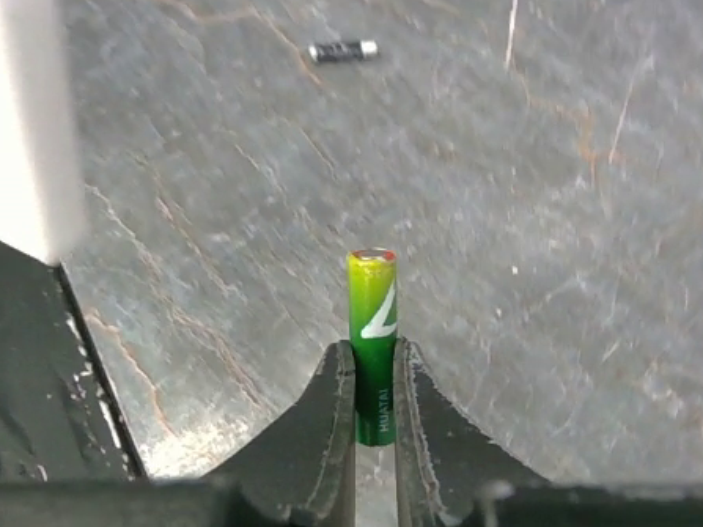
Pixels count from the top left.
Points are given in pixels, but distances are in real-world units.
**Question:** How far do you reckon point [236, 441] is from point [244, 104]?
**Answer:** 20.6 cm

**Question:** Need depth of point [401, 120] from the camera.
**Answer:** 41.4 cm

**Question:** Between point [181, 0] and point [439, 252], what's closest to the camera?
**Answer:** Point [439, 252]

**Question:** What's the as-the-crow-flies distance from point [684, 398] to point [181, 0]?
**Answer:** 39.6 cm

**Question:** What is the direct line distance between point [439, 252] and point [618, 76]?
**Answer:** 16.7 cm

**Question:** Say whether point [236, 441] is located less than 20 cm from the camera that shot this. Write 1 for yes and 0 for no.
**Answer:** 0

